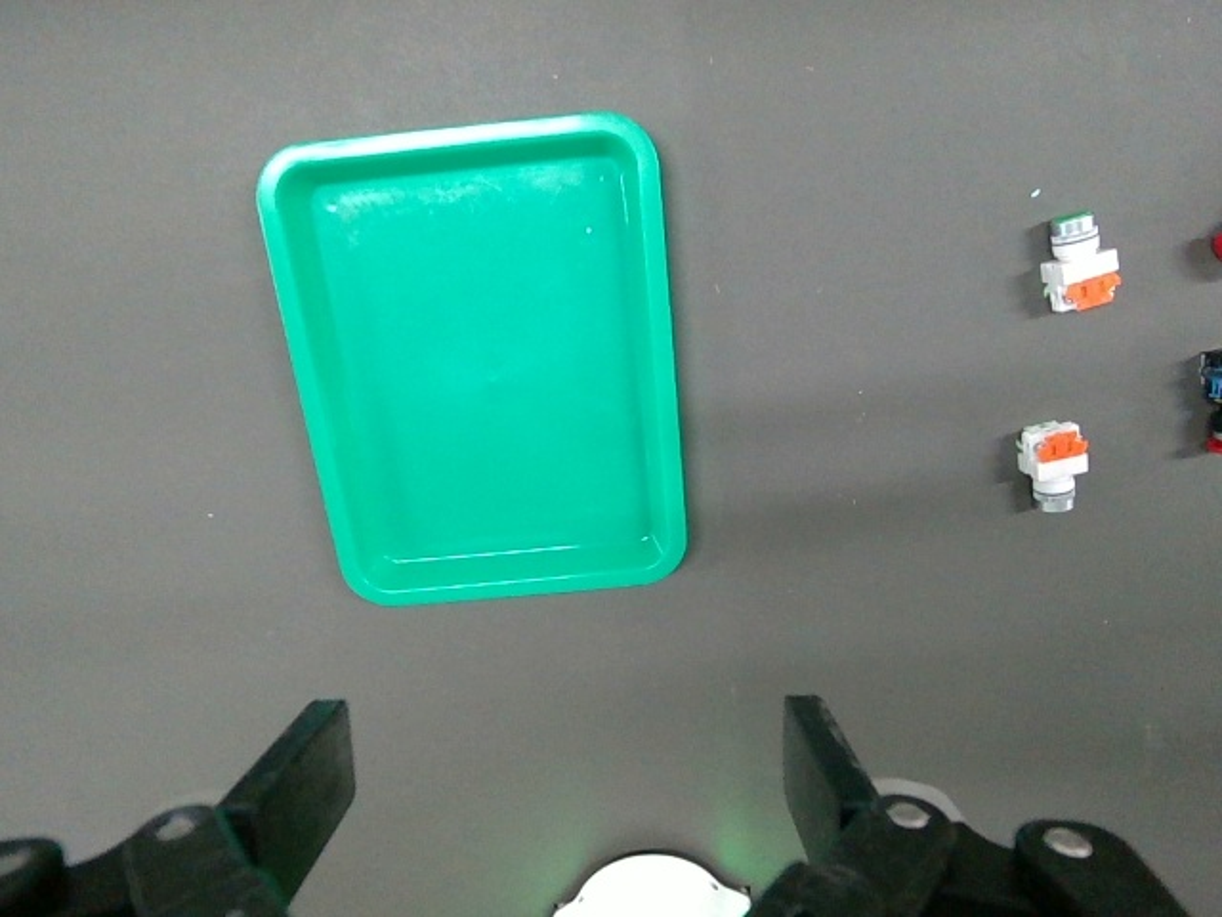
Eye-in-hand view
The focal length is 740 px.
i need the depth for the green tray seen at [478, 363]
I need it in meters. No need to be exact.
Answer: About 0.54 meters.
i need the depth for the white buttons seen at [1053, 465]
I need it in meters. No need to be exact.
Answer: About 0.54 meters.
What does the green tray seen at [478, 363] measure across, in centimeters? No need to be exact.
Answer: Best guess: 27 centimeters.
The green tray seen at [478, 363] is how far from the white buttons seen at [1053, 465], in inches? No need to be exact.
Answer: Roughly 17 inches.
